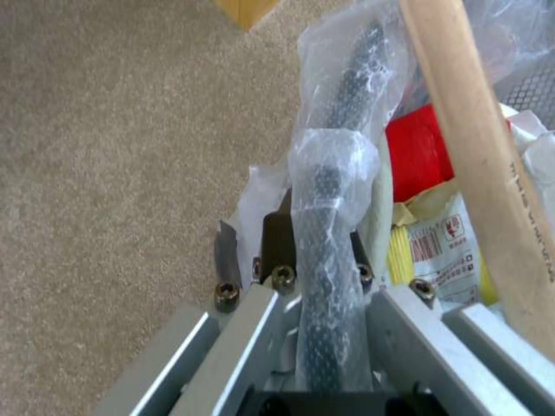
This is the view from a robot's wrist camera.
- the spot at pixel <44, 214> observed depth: 354 millimeters
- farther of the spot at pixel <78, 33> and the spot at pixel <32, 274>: The spot at pixel <78, 33>
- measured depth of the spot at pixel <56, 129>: 392 millimeters
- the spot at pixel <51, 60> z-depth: 425 millimeters
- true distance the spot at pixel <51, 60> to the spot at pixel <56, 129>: 99 millimeters
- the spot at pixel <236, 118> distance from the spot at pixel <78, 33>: 273 millimeters
